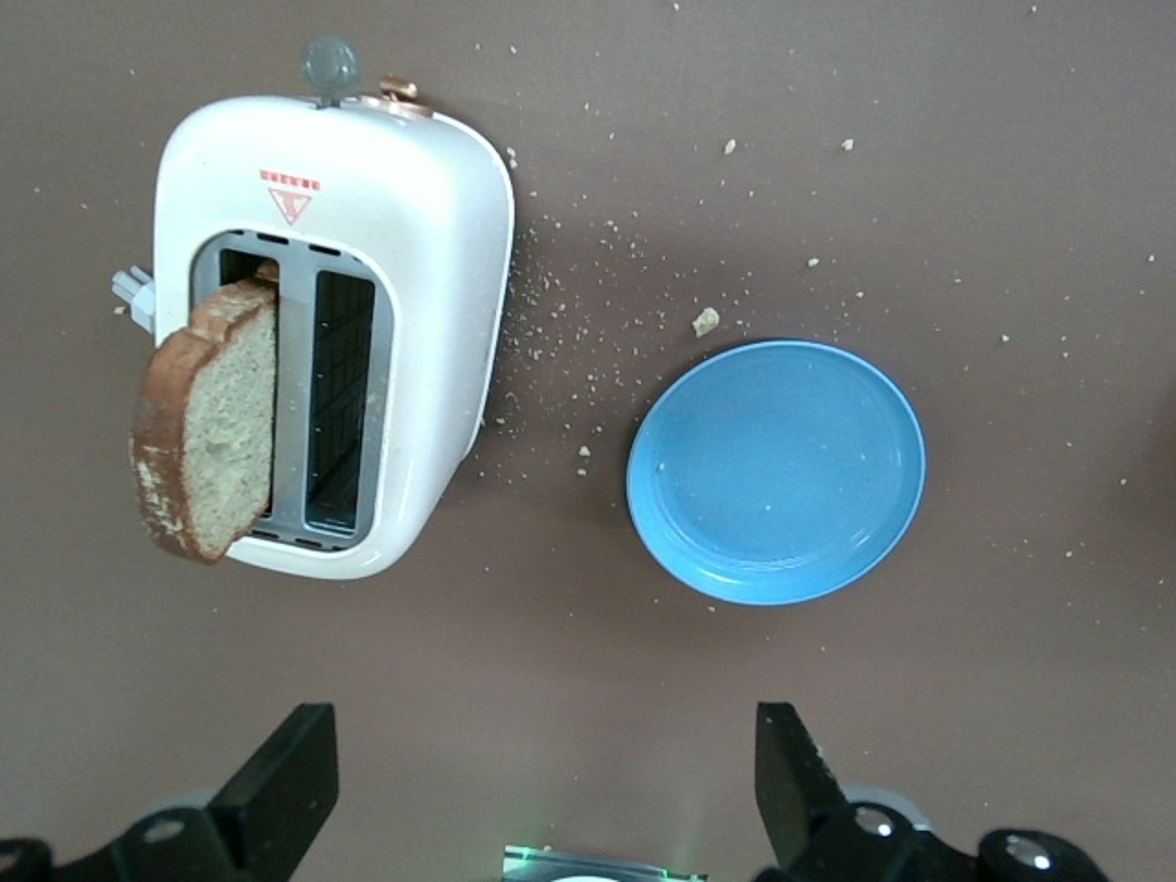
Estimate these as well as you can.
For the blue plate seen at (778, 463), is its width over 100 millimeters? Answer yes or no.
Yes
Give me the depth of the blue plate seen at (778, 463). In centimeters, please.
49.3 centimeters
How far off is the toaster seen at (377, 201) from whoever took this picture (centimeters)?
28.3 centimeters
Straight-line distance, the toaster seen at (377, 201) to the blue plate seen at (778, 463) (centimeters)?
31.9 centimeters
